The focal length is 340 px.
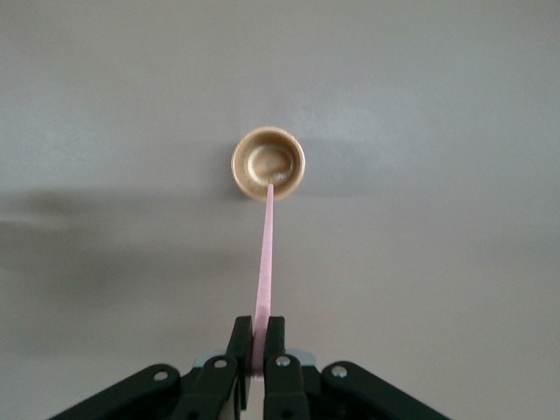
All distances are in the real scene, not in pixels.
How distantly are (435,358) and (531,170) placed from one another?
323 mm

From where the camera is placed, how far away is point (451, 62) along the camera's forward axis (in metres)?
0.472

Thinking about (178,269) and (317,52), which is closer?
(317,52)

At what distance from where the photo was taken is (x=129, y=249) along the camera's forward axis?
0.515m

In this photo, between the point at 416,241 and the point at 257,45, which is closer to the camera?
the point at 257,45

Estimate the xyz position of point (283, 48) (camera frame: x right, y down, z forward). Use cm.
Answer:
(0.3, -22.7, 47.1)

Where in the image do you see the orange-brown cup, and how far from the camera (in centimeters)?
(269, 164), 47.4 centimeters

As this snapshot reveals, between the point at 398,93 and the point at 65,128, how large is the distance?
484 mm

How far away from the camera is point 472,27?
1.525ft

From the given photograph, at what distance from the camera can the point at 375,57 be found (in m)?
0.472

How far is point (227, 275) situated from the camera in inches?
20.48

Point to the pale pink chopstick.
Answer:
(265, 262)

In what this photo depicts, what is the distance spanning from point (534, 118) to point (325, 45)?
31.7 centimetres

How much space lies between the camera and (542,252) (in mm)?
511

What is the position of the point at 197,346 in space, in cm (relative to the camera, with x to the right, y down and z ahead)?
(-13.5, 21.5, 53.8)

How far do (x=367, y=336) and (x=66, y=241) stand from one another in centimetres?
49.0

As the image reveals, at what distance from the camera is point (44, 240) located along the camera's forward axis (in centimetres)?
51.4

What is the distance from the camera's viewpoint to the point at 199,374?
4.37 inches
